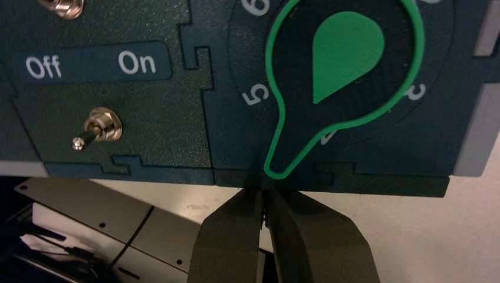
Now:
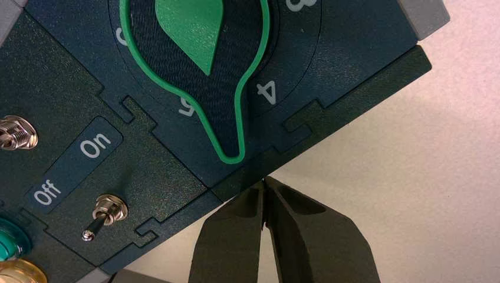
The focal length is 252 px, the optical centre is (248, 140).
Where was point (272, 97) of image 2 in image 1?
moved
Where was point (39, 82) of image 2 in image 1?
out of view
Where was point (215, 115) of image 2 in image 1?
moved
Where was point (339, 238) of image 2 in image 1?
on the gripper
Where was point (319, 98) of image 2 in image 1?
moved
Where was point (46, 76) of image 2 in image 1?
out of view
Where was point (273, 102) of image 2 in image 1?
moved
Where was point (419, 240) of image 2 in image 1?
out of view
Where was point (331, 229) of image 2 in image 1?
on the gripper
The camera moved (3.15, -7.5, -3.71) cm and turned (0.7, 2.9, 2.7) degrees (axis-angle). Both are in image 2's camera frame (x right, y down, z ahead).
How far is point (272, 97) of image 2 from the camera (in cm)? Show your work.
Match in image 1: it moved, so can't triangulate
Depth by eye ≈ 10.2 cm
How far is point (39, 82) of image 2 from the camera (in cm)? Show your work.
Match in image 1: out of view, so can't triangulate
Depth by eye ≈ 11.1 cm
